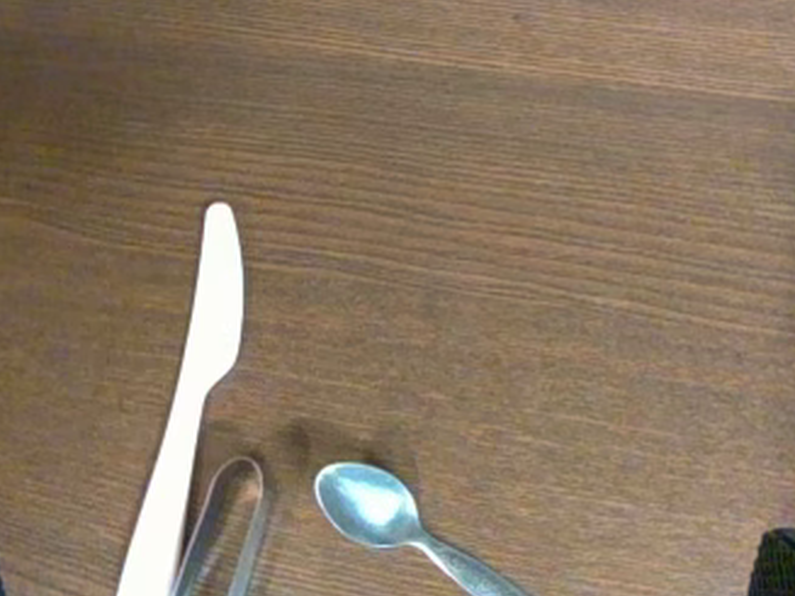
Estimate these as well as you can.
[request] From the viewpoint of someone looking back toward the camera, is the patterned metal spoon at (450, 563) left of the white plastic knife at (185, 417)?
[reply] yes
[request] If you number the objects in this photo along a horizontal line so that the white plastic knife at (185, 417) gets a larger number than the patterned metal spoon at (450, 563), do you start counting from the left or right?
[reply] right
